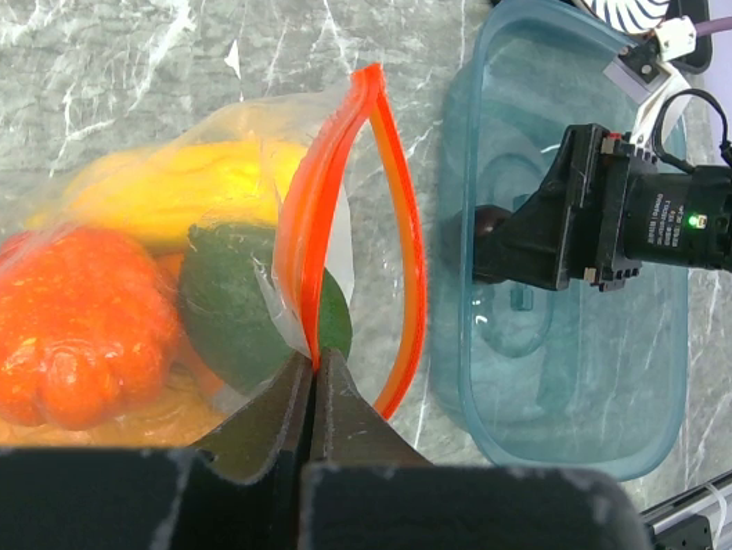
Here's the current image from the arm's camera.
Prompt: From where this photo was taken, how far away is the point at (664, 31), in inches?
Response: 13

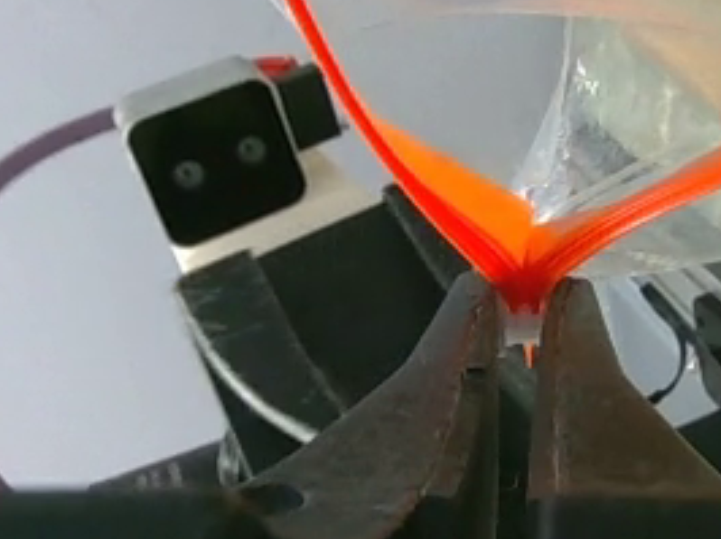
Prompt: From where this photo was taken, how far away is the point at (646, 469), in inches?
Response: 3

